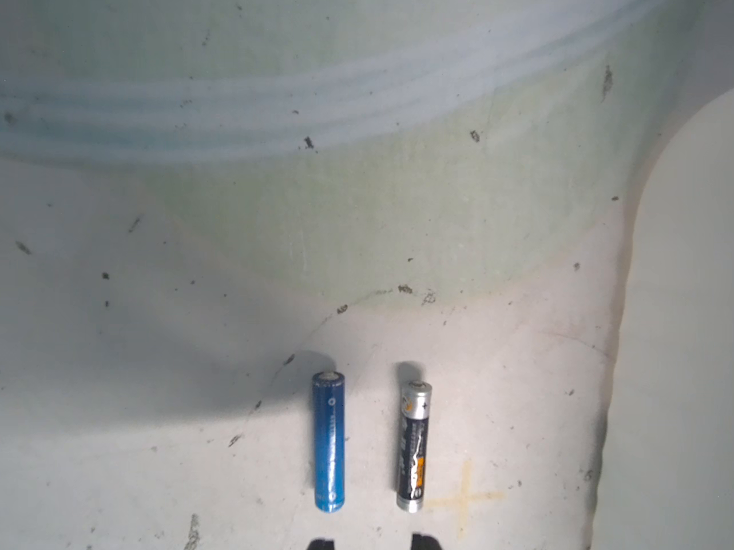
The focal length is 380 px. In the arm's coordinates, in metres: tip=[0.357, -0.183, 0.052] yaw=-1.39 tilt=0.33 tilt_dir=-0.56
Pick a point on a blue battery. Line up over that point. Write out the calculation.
Blue battery: pixel (329, 383)
Spot straight below the gripper: (349, 449)
Gap right in the image: about -0.007 m
Gap up in the image: about 0.026 m
Image right, in the arm's axes = (cos(yaw), sin(yaw)) = (cos(-1.39), sin(-1.39)) = (0.180, -0.984)
Image up, in the arm's axes = (-sin(yaw), cos(yaw)) = (0.984, 0.180)
Move = gap right * image right + gap up * image up = -0.007 * (0.180, -0.984) + 0.026 * (0.984, 0.180) = (0.024, 0.012) m
New position = tip + move = (0.357, -0.183) + (0.024, 0.012) = (0.381, -0.171) m
Length of the move = sqrt(0.024^2 + 0.012^2) = 0.027 m
Lined up already (within 0.02 m)? 0.027 >= 0.02, so no
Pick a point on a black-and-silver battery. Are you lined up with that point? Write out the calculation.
Black-and-silver battery: pixel (416, 390)
Spot straight below the gripper: (349, 449)
Gap right in the image: about 0.021 m
Gap up in the image: about 0.022 m
Image right, in the arm's axes = (cos(yaw), sin(yaw)) = (cos(-1.39), sin(-1.39)) = (0.180, -0.984)
Image up, in the arm's axes = (-sin(yaw), cos(yaw)) = (0.984, 0.180)
Move = gap right * image right + gap up * image up = 0.021 * (0.180, -0.984) + 0.022 * (0.984, 0.180) = (0.025, -0.017) m
New position = tip + move = (0.357, -0.183) + (0.025, -0.017) = (0.382, -0.200) m
Length of the move = sqrt(0.025^2 + (-0.017)^2) = 0.030 m
Lined up (within 0.02 m)? 0.030 >= 0.02, so no
